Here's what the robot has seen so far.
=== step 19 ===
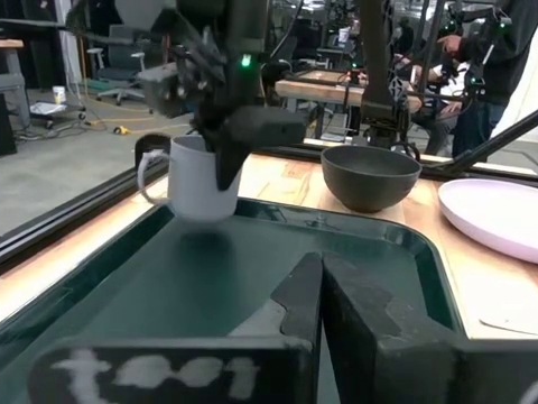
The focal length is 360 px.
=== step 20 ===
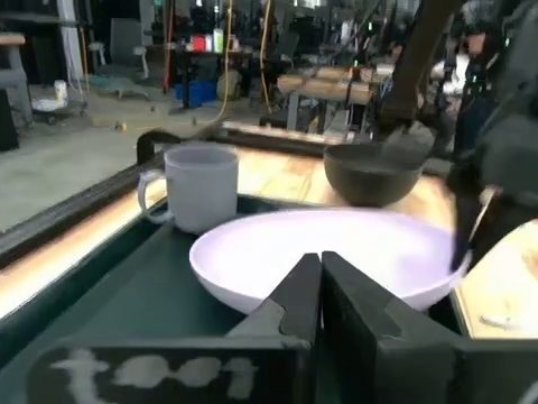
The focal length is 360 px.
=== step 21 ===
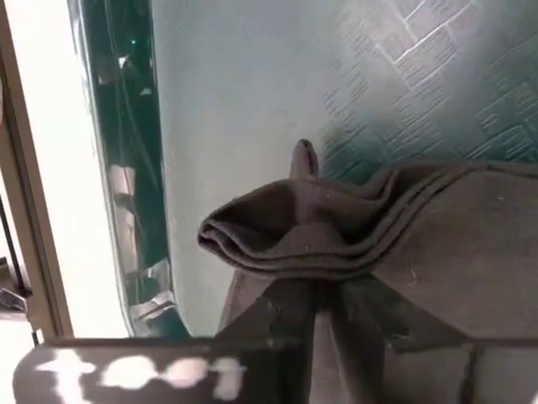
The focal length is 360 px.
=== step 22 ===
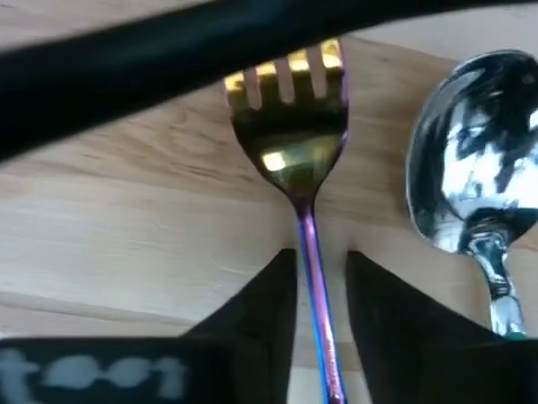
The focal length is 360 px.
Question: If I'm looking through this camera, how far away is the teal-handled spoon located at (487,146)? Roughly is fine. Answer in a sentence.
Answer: In this image, the depth of the teal-handled spoon located at (487,146) is roughly 3 in.

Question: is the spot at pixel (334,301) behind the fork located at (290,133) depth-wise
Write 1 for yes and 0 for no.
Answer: 1

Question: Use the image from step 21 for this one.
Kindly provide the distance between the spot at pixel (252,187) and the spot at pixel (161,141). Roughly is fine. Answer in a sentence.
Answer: The 3D distance between the spot at pixel (252,187) and the spot at pixel (161,141) comes to 2 in.

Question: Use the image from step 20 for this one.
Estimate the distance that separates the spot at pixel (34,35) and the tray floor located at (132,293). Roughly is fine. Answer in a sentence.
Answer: The 3D distance between the spot at pixel (34,35) and the tray floor located at (132,293) comes to 190 in.

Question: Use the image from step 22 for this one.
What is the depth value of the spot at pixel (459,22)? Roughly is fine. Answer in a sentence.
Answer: In camera coordinates, the spot at pixel (459,22) has a depth of 3 in.

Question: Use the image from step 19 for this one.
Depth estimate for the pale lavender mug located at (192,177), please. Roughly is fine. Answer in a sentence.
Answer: The range from the camera to the pale lavender mug located at (192,177) is 16 in.

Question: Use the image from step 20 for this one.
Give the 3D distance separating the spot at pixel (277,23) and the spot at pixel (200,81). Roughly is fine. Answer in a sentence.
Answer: Measured in 3D, the distance from the spot at pixel (277,23) to the spot at pixel (200,81) is 48 in.

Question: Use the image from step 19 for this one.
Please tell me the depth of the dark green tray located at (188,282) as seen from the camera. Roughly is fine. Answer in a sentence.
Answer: Along the camera's viewing axis, the dark green tray located at (188,282) is 15 in out.

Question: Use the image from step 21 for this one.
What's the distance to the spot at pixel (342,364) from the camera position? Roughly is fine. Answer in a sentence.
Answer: The spot at pixel (342,364) has a depth from the camera of 3 in.

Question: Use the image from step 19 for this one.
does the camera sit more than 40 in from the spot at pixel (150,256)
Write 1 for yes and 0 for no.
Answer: 0

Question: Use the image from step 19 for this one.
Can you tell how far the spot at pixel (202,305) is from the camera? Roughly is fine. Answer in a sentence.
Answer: From the look of it, the spot at pixel (202,305) is 14 in from the camera.

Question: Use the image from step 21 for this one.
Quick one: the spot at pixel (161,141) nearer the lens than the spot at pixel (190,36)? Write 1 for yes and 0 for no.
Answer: 0

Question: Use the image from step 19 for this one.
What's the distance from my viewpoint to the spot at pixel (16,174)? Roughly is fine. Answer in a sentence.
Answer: Seen from the camera, the spot at pixel (16,174) lies at a depth of 109 in.

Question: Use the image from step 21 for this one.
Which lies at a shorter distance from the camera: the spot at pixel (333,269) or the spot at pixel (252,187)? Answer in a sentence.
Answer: In the depth comparison of the spot at pixel (333,269) and the spot at pixel (252,187), the closer one is the spot at pixel (333,269).

